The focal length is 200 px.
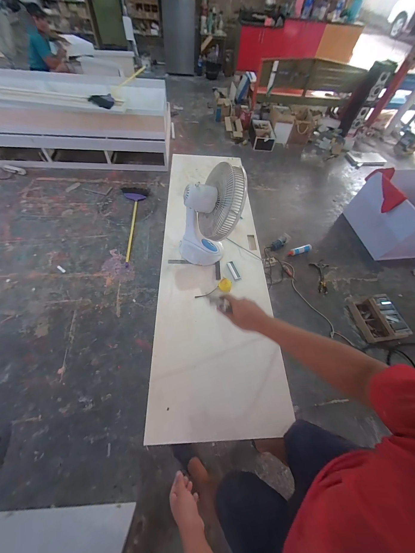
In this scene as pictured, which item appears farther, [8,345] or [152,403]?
[8,345]

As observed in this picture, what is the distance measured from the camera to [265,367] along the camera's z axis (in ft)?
3.11

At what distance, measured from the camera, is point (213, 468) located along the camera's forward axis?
1.18 m

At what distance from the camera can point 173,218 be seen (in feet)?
4.70

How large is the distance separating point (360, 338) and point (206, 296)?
155.7 cm

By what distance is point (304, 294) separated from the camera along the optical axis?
2051mm

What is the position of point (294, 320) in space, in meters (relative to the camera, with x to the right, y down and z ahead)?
(0.744, 0.375, 1.757)

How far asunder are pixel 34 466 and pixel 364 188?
11.694 ft

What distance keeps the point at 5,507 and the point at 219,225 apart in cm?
180.4

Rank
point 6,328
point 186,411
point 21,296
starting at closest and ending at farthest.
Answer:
1. point 186,411
2. point 6,328
3. point 21,296

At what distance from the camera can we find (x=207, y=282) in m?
1.21

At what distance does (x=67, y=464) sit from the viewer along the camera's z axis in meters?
1.18

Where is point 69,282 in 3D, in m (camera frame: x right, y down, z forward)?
(-1.220, 0.054, 1.813)

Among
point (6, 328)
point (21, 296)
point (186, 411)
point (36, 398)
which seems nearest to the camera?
point (186, 411)

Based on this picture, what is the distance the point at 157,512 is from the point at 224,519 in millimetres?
749

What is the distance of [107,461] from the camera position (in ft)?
3.94

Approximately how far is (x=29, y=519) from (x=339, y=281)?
8.843 feet

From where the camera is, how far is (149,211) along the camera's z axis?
91.55 inches

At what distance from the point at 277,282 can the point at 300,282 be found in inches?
11.40

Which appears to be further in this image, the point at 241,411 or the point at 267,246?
the point at 267,246

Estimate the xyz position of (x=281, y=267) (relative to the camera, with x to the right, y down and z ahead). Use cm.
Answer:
(74.0, -9.3, 203.4)

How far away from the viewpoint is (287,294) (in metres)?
1.85

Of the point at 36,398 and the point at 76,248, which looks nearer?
the point at 36,398
